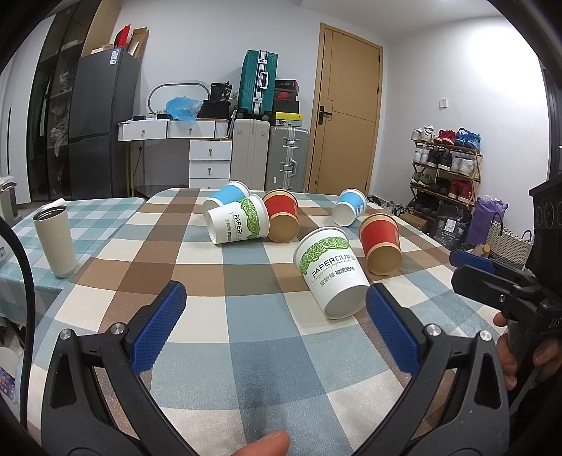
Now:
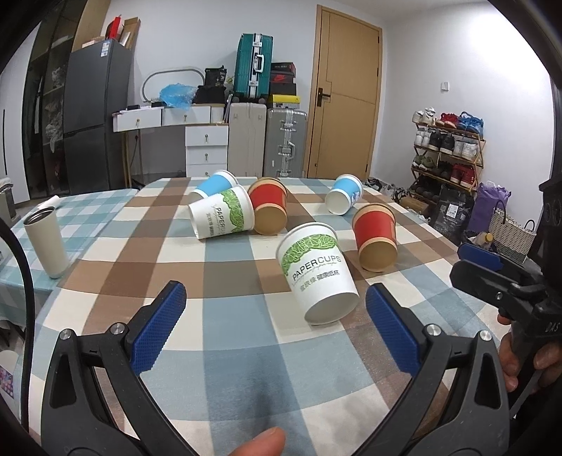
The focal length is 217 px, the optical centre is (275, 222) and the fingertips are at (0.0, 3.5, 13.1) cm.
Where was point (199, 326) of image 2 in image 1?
[223, 321]
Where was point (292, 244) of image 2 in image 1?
[310, 245]
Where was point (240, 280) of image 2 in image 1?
[259, 280]
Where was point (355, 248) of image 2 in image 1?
[362, 254]
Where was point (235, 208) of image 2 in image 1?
[252, 216]
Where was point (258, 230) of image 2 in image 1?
[272, 238]
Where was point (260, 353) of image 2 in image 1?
[283, 344]
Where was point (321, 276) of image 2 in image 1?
[339, 272]
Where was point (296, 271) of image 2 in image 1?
[315, 268]
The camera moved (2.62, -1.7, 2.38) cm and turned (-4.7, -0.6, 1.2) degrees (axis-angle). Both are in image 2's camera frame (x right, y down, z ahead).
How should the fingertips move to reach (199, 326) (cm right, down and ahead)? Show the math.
Same point in image 1: (223, 321)
Lens distortion: too large to triangulate
Estimated depth ≈ 18.9 cm
Right of the camera ≈ -7.7 cm
Down from the camera ≈ 10.5 cm
From the fingertips = (right, down, depth) - fingertips = (-7.7, 10.5, 18.9) - (0.0, 3.5, 13.1) = (-7.7, 7.0, 5.8) cm
Between the fingers? no
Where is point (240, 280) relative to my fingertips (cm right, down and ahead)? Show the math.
Same point in image 1: (259, 280)
Lens distortion: small
Corrected for the turn = (259, 280) rotated by (4.7, 0.6, -1.2) degrees = (263, 262)
Parallax in x = 263 - 240 = 23 px
Pixels from centre = 263 - 275 = -12 px
Depth = (focal length * move right - pixels from centre * move ahead) / parallax = (217 * 2.62 - (-12) * 2.38) / 23 = (568.54 - (-28.56)) / 23 = 597.1 / 23 = 26.0 cm
Right of the camera ≈ -4.4 cm
Down from the camera ≈ 7.2 cm
From the fingertips = (right, down, depth) - fingertips = (-4.4, 7.2, 26.0) - (0.0, 3.5, 13.1) = (-4.4, 3.7, 12.9) cm
Between the fingers? no
